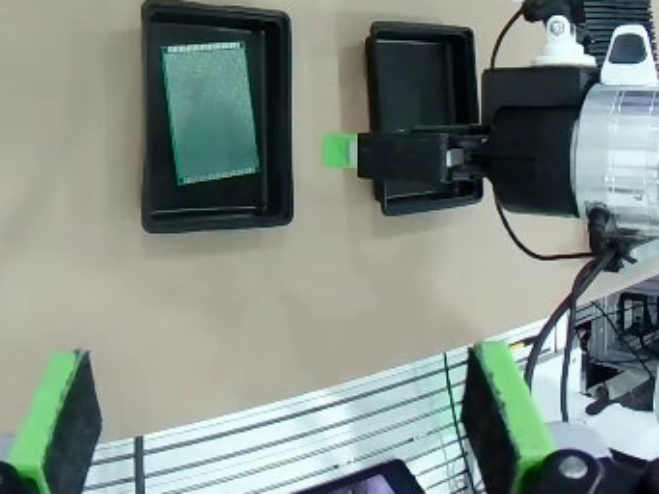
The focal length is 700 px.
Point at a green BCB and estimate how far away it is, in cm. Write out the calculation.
Pixel: (207, 114)
Edge pixels: (202, 46), (218, 178)
Size in the image = sqrt((218 - 202)^2 + (178 - 46)^2) = 133 px
Physical size: about 11.7 cm
Depth = focal length * physical size / size in the image = 700 * 11.7 / 133 = 61.6 cm
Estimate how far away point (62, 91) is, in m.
0.545
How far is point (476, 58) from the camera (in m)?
0.722
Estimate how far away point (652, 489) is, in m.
0.085
